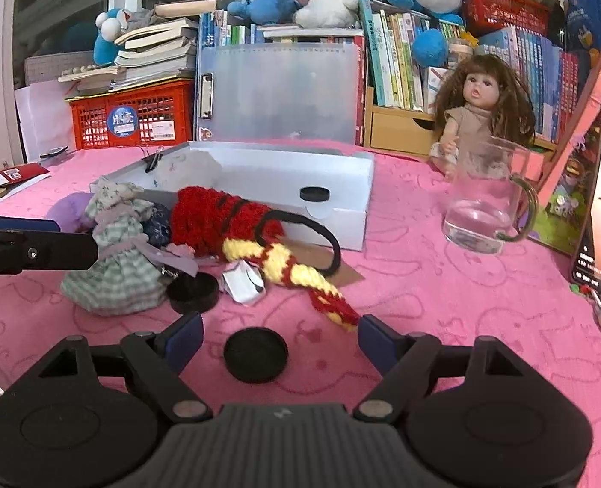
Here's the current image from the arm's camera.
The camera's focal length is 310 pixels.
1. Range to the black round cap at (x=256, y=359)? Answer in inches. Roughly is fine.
~6 in
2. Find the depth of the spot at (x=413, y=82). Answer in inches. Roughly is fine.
~23 in
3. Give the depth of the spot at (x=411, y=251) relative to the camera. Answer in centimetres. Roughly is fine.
~26 cm
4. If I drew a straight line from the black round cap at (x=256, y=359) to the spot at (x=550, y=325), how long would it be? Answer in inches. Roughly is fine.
~8 in
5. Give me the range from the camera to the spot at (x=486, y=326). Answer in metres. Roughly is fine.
~0.18 m
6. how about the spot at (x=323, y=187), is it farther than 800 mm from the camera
no
